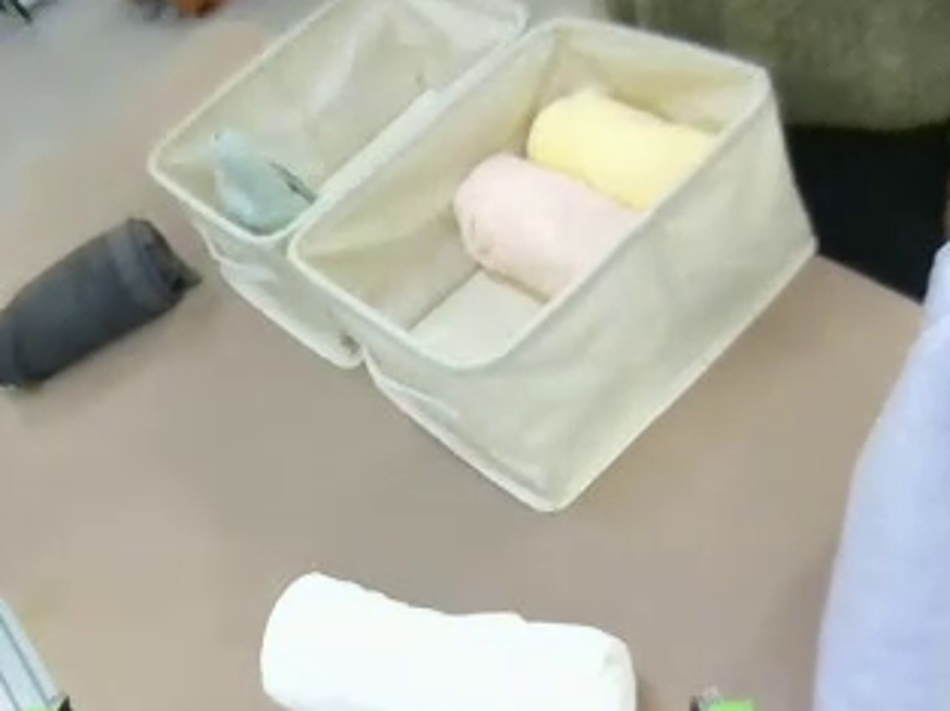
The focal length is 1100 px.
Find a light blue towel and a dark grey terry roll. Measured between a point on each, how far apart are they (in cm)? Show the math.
Light blue towel: at (900, 639), depth ≈ 48.2 cm
Dark grey terry roll: at (113, 282), depth ≈ 94.9 cm
Offset in the image plane ≈ 53.3 cm
Depth offset = 94.9 - 48.2 = 46.7 cm
Distance = √(offset in the image plane² + depth offset²) = √(53.3² + 46.7²) = 70.9 cm
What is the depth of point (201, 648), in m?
0.752
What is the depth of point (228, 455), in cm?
84.7
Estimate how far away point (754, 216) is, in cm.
65.7
